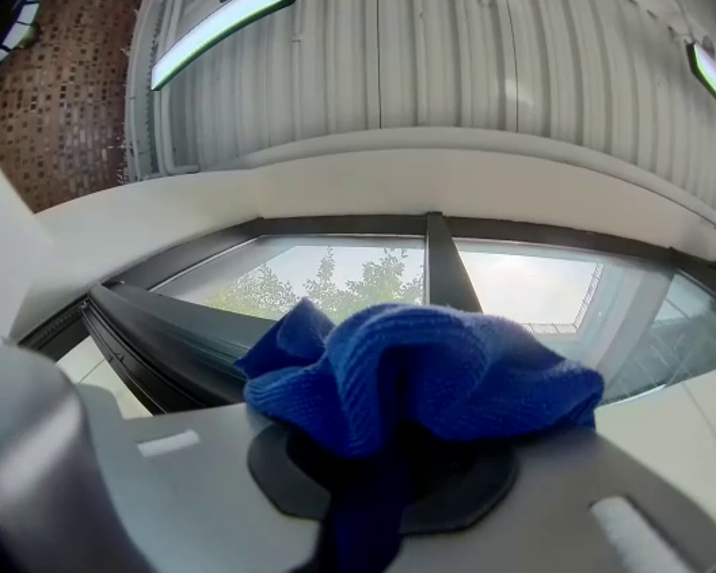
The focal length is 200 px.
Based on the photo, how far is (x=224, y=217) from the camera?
35.53 inches

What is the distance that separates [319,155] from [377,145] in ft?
0.976

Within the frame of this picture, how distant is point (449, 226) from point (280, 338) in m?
0.900

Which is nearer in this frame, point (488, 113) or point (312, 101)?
point (488, 113)

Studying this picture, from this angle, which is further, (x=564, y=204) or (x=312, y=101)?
(x=312, y=101)

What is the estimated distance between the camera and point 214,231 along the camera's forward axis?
86.4 cm

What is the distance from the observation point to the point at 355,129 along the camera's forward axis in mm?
977

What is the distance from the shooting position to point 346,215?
0.950 meters

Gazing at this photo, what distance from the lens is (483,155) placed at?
0.649m

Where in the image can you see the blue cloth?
(427, 374)

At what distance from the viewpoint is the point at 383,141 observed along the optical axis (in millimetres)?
806

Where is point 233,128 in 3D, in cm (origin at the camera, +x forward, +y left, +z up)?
(115.3, 92.1, 110.2)

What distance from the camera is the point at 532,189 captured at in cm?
63.7

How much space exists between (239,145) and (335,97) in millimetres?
774

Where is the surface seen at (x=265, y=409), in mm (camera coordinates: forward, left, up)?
(71, 37, -47)

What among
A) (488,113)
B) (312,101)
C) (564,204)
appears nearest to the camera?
(564,204)

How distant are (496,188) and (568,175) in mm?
368

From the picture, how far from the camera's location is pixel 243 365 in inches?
3.91
